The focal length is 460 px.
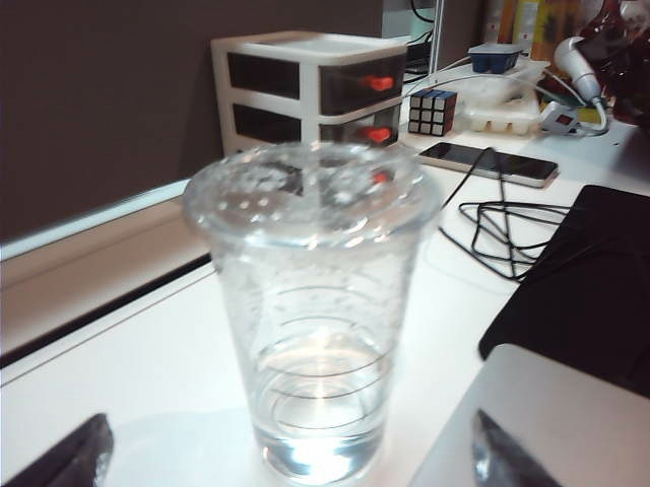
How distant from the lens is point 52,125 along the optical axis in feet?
1.260

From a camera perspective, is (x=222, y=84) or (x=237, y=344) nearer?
(x=237, y=344)

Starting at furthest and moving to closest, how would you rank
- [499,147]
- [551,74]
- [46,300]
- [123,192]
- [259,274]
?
[551,74]
[499,147]
[123,192]
[46,300]
[259,274]

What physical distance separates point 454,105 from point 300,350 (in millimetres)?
641

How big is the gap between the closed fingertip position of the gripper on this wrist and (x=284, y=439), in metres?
0.111

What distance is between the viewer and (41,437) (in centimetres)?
24.1

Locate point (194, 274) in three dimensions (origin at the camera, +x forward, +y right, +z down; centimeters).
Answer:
(37.8, -11.4, 2.4)

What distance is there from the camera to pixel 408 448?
0.780ft

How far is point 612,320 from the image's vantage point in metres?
0.320

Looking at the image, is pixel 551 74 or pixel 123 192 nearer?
pixel 123 192

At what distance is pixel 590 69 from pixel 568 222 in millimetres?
483

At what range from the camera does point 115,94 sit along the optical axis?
16.38 inches

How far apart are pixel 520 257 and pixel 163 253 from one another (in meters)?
0.313

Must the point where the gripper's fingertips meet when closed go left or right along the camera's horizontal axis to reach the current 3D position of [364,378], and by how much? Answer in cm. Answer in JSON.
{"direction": "right", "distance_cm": 2.1}

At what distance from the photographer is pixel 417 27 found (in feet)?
4.216

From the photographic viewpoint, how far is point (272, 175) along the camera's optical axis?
174mm

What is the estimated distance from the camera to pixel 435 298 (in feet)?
1.156

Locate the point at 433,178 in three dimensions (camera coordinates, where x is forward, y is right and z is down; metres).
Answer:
(0.535, 0.115, -0.078)

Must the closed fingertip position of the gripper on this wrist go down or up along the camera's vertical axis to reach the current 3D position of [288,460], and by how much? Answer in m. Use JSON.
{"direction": "down", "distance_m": 0.058}

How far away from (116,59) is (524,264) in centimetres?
39.4

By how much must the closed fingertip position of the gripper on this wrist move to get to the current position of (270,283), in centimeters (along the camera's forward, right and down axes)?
(5.3, -1.1, -2.5)

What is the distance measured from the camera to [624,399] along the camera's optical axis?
24.0cm

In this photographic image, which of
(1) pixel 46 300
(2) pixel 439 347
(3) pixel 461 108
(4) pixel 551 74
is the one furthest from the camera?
(4) pixel 551 74

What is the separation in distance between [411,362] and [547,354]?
0.084 m

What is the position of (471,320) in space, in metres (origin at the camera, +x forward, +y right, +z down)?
(0.330, 0.099, 0.054)

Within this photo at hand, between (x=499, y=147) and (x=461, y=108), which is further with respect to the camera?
(x=461, y=108)

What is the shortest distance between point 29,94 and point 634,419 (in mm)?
458
